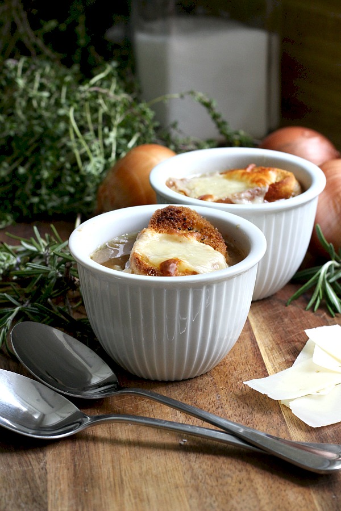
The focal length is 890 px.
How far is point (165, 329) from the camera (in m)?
0.426
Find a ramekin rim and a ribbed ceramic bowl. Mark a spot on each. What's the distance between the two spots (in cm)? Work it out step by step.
Ramekin rim: pixel (194, 279), depth ≈ 41.2 cm
Ribbed ceramic bowl: pixel (166, 304), depth ≈ 41.9 cm
Gap in the image plane ≈ 1.8 cm
Depth gap = 41.9 − 41.2 = 0.7 cm
Distance = √(gap in the image plane² + depth gap²) = √(1.8² + 0.7²) = 1.9 cm
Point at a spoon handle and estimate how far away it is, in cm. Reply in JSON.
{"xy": [169, 427], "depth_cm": 40.6}
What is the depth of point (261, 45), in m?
0.771
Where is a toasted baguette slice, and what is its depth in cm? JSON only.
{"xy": [240, 185], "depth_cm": 53.0}
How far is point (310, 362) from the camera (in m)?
0.454
